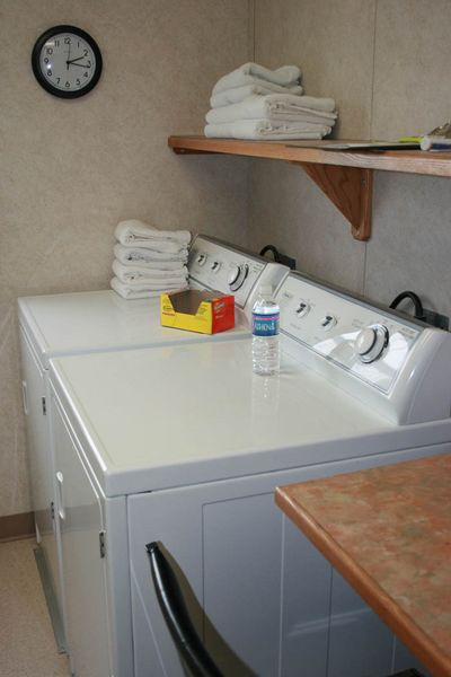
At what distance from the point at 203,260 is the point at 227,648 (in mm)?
1514

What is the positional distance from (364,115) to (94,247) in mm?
1224

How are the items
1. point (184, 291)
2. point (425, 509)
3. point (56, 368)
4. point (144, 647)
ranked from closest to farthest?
point (425, 509)
point (144, 647)
point (56, 368)
point (184, 291)

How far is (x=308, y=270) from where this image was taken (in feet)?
8.25

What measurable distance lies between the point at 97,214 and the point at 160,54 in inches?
24.9

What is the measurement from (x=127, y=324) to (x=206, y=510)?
101 cm

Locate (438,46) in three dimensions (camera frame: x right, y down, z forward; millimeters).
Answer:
(491, -673, 1739)

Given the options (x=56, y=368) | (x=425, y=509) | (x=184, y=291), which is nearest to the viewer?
(x=425, y=509)

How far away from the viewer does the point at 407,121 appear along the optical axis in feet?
6.15

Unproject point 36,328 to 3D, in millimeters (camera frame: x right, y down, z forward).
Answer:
(-587, -30, 2344)

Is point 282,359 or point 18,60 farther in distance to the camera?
point 18,60

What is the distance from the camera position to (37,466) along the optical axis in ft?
8.55

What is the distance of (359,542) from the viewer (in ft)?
3.50

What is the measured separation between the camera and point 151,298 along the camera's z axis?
8.88 feet

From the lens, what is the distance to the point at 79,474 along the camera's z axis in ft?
5.52

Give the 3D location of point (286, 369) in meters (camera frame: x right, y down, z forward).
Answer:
(0.16, 0.08, 1.94)

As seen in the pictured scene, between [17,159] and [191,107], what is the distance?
0.68 m

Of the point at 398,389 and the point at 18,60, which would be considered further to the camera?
the point at 18,60

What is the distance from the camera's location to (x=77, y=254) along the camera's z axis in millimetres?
2857

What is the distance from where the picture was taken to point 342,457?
1525 mm

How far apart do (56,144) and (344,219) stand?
1137mm

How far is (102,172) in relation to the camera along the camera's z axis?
2.82 metres

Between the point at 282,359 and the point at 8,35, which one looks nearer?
the point at 282,359
